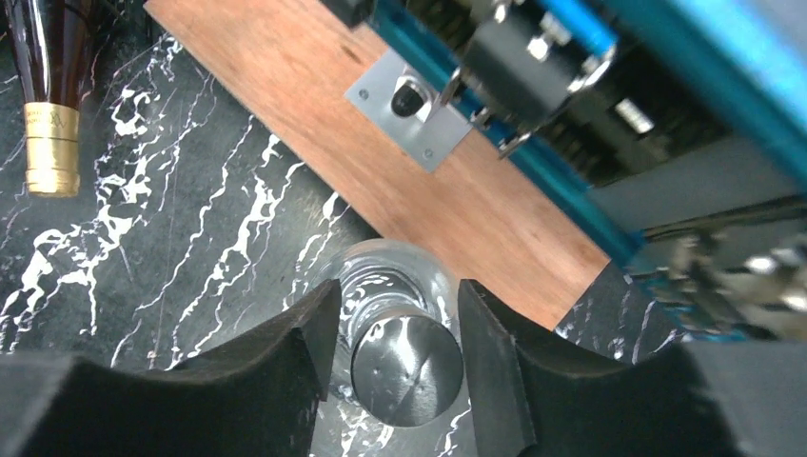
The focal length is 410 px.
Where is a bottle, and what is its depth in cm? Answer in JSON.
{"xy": [51, 29], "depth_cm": 29.0}
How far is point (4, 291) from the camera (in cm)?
32.3
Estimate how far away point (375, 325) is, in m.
0.119
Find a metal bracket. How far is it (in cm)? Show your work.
Location: (429, 132)
Edges: (367, 71), (452, 150)
Apparent size = √((452 - 367)² + (150 - 71)²) = 116 px
Real size ≈ 10.0 cm
Depth = focal length · real size / apparent size = 410 · 10.0 / 116 = 35.3 cm
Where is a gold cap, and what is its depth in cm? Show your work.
Location: (51, 119)
Edges: (51, 104), (53, 196)
Apparent size = √((53 - 51)² + (196 - 104)²) = 92 px
Real size ≈ 6.5 cm
Depth = focal length · real size / apparent size = 410 · 6.5 / 92 = 29.0 cm
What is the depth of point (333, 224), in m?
0.356
